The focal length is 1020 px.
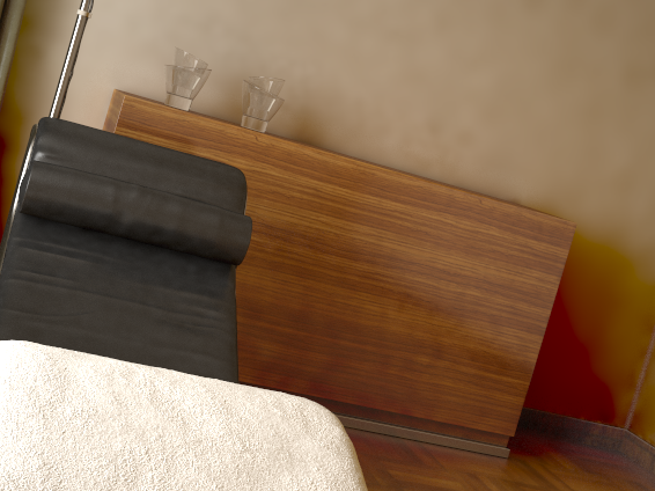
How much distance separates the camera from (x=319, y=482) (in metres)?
1.56

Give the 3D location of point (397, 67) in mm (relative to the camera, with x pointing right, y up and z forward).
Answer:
(267, 678, 3858)

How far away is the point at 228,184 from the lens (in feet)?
8.94

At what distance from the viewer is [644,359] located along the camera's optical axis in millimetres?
4412

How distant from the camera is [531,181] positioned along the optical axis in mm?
4105

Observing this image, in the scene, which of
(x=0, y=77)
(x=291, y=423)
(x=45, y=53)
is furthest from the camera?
(x=45, y=53)

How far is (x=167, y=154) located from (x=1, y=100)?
851mm

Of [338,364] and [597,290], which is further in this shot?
[597,290]

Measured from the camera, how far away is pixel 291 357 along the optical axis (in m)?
3.49

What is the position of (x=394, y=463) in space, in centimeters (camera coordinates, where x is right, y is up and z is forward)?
(21, -70, 335)

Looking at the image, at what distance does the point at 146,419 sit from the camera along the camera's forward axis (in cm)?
154

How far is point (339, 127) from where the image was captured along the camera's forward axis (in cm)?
384

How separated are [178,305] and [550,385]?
7.47 feet

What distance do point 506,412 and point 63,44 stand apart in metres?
2.05

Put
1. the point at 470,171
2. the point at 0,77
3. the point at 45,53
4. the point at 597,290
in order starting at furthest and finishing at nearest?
the point at 597,290
the point at 470,171
the point at 45,53
the point at 0,77

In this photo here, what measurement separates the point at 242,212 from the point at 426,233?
3.27 feet

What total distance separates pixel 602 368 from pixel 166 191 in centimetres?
242

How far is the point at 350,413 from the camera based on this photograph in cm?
362

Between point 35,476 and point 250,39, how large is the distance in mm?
2548

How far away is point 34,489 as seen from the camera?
134 cm

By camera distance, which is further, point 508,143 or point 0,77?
point 508,143

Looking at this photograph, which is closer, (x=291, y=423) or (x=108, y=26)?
(x=291, y=423)

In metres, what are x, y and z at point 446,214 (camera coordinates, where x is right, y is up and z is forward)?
(0.41, 0.11, 3.55)
